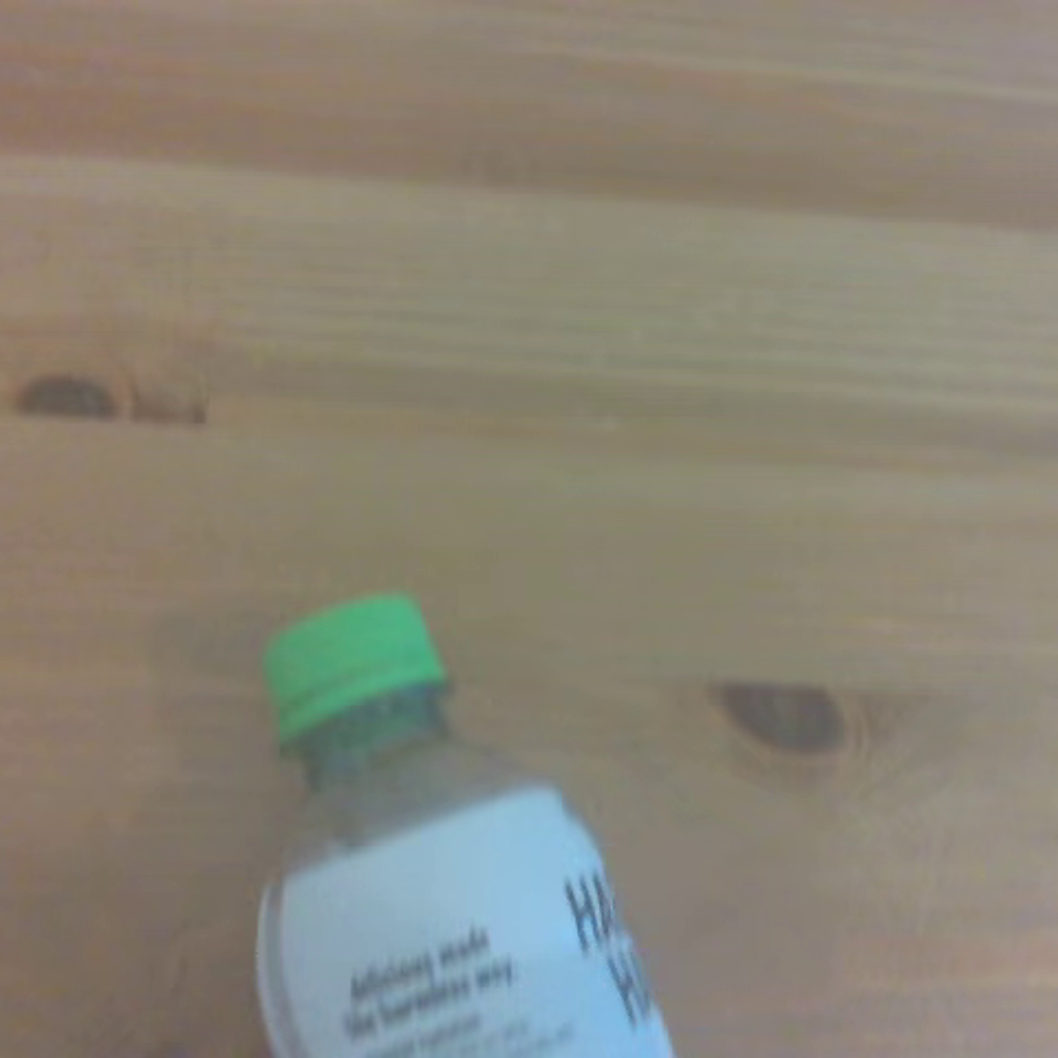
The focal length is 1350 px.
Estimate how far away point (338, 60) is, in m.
0.315
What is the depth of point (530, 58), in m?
0.321
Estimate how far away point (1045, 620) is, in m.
0.293
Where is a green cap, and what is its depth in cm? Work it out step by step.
Location: (344, 655)
Endpoints: (272, 689), (426, 629)
Span in the image = sqrt((426 - 272)^2 + (689 - 629)^2) = 165 px
Actual span ≈ 2.7 cm
Distance from the camera = focal length * actual span / span in the image = 1350 * 2.7 / 165 = 22.1 cm
